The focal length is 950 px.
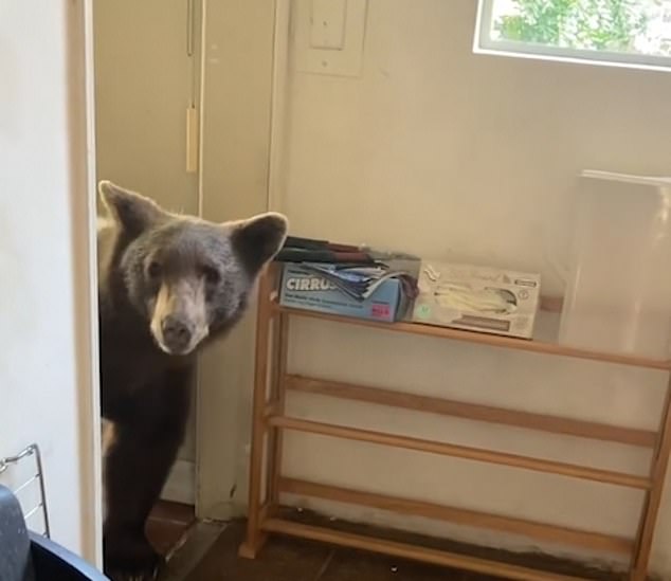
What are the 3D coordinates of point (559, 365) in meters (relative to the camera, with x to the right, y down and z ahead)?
(0.50, 0.17, 2.12)

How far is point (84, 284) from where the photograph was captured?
1297 mm

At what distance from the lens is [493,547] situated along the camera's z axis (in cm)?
231

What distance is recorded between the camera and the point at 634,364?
1918 millimetres

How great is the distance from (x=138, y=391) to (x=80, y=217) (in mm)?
751

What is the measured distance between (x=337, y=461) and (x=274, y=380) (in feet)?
0.89

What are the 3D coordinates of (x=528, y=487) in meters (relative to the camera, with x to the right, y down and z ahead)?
(0.45, 0.46, 2.23)

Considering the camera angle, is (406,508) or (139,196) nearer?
(139,196)

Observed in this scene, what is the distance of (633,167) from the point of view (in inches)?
77.2

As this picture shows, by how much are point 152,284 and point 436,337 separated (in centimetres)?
62

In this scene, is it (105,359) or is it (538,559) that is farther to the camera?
(538,559)

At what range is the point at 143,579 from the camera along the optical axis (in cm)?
208

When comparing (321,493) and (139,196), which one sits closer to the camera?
(139,196)

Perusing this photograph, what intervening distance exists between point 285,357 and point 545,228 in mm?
669

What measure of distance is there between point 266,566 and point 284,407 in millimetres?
369

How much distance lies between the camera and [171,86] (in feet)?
6.93

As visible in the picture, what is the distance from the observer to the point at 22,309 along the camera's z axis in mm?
1178

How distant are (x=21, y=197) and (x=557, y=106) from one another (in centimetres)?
120

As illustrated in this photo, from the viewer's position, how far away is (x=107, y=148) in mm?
2180

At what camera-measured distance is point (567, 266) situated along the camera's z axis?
2023mm

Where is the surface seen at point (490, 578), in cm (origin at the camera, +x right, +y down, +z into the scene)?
(36, 67, 220)
